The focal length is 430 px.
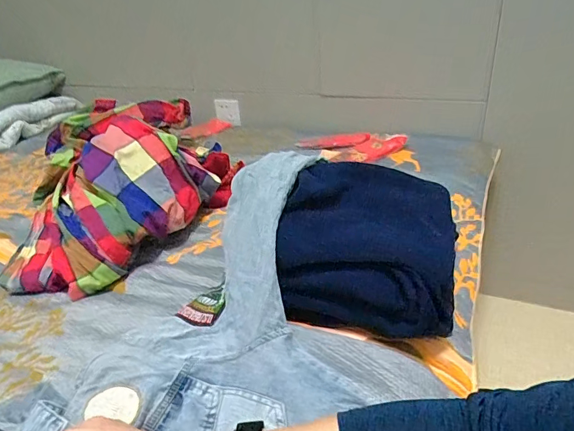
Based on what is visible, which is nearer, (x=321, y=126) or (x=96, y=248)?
(x=96, y=248)

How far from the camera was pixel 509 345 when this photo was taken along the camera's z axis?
1.26 meters

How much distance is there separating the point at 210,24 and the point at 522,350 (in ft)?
4.22

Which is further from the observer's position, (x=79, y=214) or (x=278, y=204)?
(x=79, y=214)

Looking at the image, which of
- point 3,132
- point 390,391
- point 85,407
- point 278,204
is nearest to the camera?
point 85,407

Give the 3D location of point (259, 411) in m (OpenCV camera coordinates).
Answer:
(-0.028, 0.195, 0.423)

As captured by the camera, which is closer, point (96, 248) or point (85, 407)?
point (85, 407)

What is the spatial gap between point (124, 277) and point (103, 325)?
0.11 m

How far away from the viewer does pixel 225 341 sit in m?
0.51

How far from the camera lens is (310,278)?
523 mm

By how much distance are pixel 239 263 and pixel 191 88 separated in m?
1.06

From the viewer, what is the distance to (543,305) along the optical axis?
1.25 m

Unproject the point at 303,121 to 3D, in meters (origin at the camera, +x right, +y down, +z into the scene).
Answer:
(0.056, -0.320, 1.446)

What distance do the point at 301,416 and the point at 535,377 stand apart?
111.8 centimetres

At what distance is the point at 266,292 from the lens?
0.50 meters

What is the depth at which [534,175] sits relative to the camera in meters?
1.11

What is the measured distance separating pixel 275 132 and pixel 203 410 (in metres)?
0.93

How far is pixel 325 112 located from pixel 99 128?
669 mm

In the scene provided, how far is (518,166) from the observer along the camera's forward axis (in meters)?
1.08

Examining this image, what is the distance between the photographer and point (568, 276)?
47.44 inches

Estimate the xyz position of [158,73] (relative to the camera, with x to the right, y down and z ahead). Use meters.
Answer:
(-0.451, -0.495, 1.494)

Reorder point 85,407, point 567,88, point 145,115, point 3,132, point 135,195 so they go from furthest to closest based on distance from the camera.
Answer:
point 3,132 → point 145,115 → point 567,88 → point 135,195 → point 85,407

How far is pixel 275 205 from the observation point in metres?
0.57
